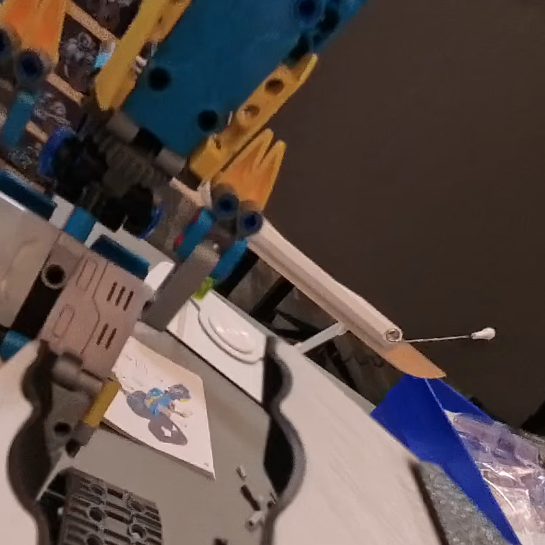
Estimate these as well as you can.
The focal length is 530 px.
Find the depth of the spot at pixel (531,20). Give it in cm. 54 centimeters
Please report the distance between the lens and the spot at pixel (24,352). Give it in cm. 11 centimeters
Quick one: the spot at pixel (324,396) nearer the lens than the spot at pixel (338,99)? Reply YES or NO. YES
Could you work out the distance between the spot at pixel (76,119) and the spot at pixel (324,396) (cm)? 40 centimeters
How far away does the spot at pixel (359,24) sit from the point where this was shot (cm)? 52 centimeters
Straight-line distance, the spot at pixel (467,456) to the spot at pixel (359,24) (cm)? 37 centimeters
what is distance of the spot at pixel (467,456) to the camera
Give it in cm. 49 centimeters
